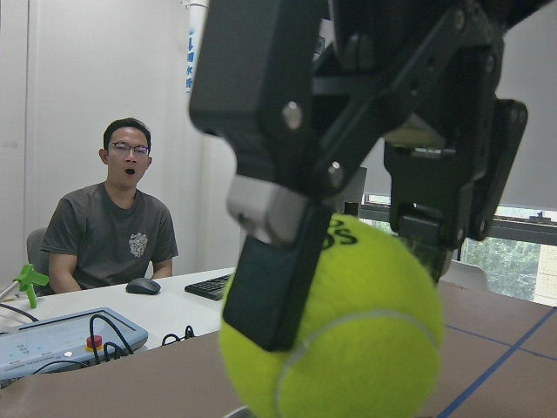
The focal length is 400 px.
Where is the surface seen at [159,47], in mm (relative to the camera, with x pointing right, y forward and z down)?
(-711, 2419, -978)

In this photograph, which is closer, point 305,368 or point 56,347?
point 305,368

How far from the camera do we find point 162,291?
1.28 meters

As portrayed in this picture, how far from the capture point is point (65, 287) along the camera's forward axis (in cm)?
141.9

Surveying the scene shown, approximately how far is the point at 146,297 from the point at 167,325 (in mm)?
237

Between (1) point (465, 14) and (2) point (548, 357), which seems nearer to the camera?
(1) point (465, 14)

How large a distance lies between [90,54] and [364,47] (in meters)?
2.45

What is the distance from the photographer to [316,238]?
0.10 meters

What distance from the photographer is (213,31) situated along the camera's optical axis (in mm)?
88

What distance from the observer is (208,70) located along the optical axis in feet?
0.29

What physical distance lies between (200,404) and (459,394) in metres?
0.37

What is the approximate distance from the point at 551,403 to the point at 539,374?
4.05 inches

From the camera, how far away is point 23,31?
1.97 meters

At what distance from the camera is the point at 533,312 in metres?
1.00

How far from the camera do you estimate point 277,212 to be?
0.09 meters

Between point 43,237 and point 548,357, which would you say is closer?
point 548,357

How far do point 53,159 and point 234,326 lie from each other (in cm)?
234.4

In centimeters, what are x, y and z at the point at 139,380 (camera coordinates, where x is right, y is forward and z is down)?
(-19.6, 56.9, 24.0)

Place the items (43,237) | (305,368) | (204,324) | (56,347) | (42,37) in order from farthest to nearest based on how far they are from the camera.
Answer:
(42,37) > (43,237) > (204,324) > (56,347) > (305,368)

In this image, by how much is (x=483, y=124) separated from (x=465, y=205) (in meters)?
0.03

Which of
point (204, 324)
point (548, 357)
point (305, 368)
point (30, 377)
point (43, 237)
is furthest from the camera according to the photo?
point (43, 237)

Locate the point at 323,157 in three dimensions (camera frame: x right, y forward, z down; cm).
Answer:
(1.1, 9.6, -1.3)

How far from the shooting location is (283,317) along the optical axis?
0.10 meters
